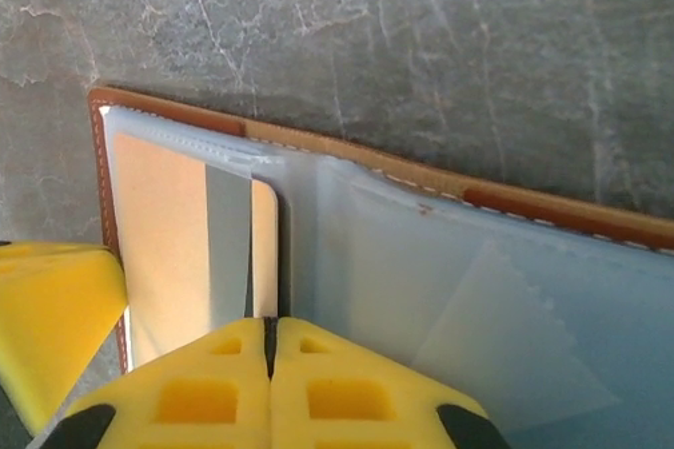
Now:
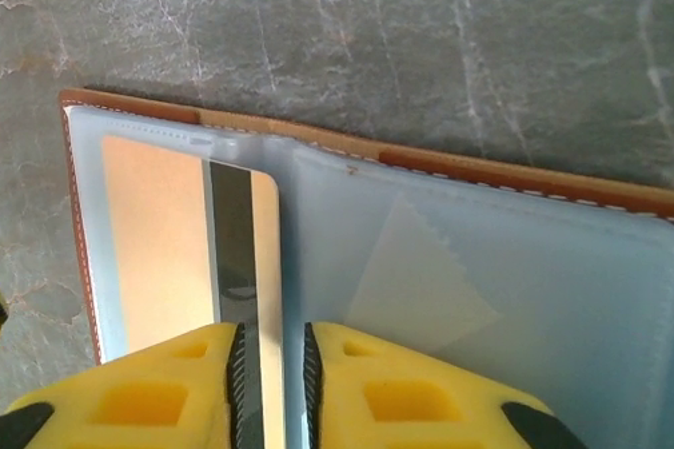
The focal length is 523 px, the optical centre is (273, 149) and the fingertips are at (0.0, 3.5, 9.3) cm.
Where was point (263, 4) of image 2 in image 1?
[339, 51]
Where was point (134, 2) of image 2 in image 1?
[179, 27]
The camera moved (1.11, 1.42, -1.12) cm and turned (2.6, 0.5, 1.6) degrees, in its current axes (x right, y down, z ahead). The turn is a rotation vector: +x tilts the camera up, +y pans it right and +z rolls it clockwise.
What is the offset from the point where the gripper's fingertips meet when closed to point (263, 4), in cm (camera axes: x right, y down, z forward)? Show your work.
Same point in image 1: (339, 51)
Lens distortion: small
Corrected for the turn = (339, 51) rotated by (-2.6, -0.5, -1.6) degrees = (331, 74)
Parallax in y = 74 - 4 = 70 px
Pixels from centre = 74 - 149 = -75 px
Depth = (focal length * move down - pixels from centre * move ahead) / parallax = (523 * 1.42 - (-75) * (-1.12)) / 70 = (742.66 - 84) / 70 = 658.66 / 70 = 9.4 cm
Right of the camera = (x - centre x) * depth / focal length = (263 - 273) * 9.4 / 523 = -0.2 cm
Down from the camera = (y - centre y) * depth / focal length = (4 - 149) * 9.4 / 523 = -2.6 cm
Offset = (right, down, depth) - fingertips = (-0.2, -2.6, 9.4) - (0.0, 3.5, 9.3) = (-0.2, -6.1, 0.1) cm
Would closing now pinch that exact spot? no
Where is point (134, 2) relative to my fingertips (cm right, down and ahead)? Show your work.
Same point in image 1: (179, 27)
Lens distortion: small
Corrected for the turn = (179, 27) rotated by (-2.6, -0.5, -1.6) degrees = (172, 54)
Parallax in y = 54 - 2 = 52 px
Pixels from centre = 54 - 149 = -95 px
Depth = (focal length * move down - pixels from centre * move ahead) / parallax = (523 * 1.42 - (-95) * (-1.12)) / 52 = (742.66 - 106.4) / 52 = 636.26 / 52 = 12.2 cm
Right of the camera = (x - centre x) * depth / focal length = (134 - 273) * 12.2 / 523 = -3.2 cm
Down from the camera = (y - centre y) * depth / focal length = (2 - 149) * 12.2 / 523 = -3.4 cm
Offset = (right, down, depth) - fingertips = (-3.2, -3.4, 12.2) - (0.0, 3.5, 9.3) = (-3.2, -6.9, 2.9) cm
Would closing now pinch that exact spot? no
